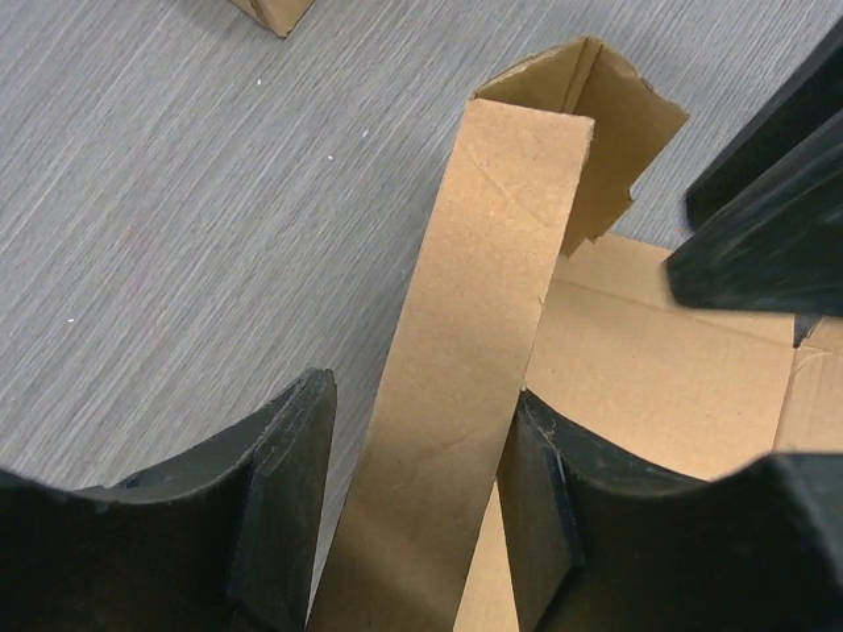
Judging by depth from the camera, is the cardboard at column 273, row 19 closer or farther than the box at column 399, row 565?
Farther.
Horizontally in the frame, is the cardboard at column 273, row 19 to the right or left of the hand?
Left.
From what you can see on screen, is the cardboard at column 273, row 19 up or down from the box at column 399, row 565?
Up.
